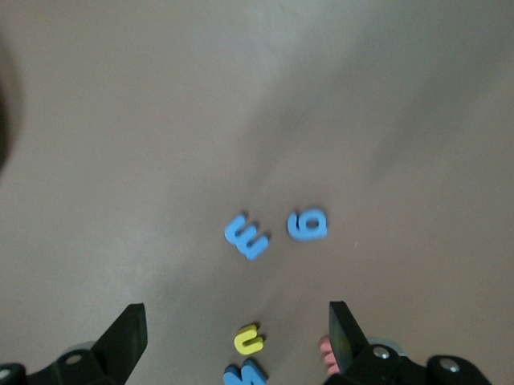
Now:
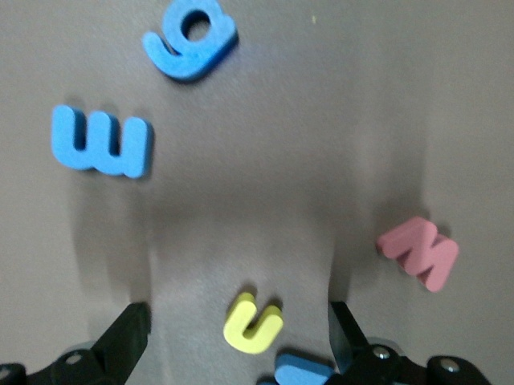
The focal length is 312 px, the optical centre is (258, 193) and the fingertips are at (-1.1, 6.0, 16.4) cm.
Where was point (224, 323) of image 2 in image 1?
[237, 335]
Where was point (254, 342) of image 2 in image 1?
[244, 348]
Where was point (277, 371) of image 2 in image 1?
[243, 367]
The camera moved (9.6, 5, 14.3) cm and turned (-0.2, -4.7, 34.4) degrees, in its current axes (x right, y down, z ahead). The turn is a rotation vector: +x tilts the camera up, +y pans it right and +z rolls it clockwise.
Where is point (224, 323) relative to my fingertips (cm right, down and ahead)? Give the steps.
Match in image 1: (237, 335)
Lens distortion: small
Without the rotation = (237, 335) rotated by (0.2, 4.7, -34.4) degrees = (345, 314)
Parallax in x = 345 − 224 = 121 px
Pixels from centre = 345 − 258 = 87 px
Depth = (focal length × move right − pixels from centre × move ahead) / parallax = (312 × 9.6 − 87 × 14.3) / 121 = (2995.2 − 1244.1) / 121 = 1751.1 / 121 = 14.5 cm
Right of the camera = (x − centre x) × depth / focal length = (224 − 258) × 14.5 / 312 = -1.6 cm
Down from the camera = (y − centre y) × depth / focal length = (323 − 193) × 14.5 / 312 = 6.0 cm
Offset = (right, down, depth) − fingertips = (-1.6, 6.0, 14.5) − (-1.1, 6.0, 16.4) = (-0.5, 0.0, -1.9) cm
Between the fingers? yes
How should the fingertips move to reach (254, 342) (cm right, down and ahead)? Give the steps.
Match in image 1: (244, 348)
Lens distortion: small
Without the rotation = (244, 348) rotated by (0.2, 4.7, -34.4) degrees = (359, 322)
Parallax in x = 359 − 254 = 105 px
Pixels from centre = 359 − 258 = 101 px
Depth = (focal length × move right − pixels from centre × move ahead) / parallax = (312 × 9.6 − 101 × 14.3) / 105 = (2995.2 − 1444.3) / 105 = 1550.9 / 105 = 14.8 cm
Right of the camera = (x − centre x) × depth / focal length = (254 − 258) × 14.8 / 312 = -0.2 cm
Down from the camera = (y − centre y) × depth / focal length = (342 − 193) × 14.8 / 312 = 7.1 cm
Offset = (right, down, depth) − fingertips = (-0.2, 7.1, 14.8) − (-1.1, 6.0, 16.4) = (0.9, 1.1, -1.6) cm
Between the fingers? maybe
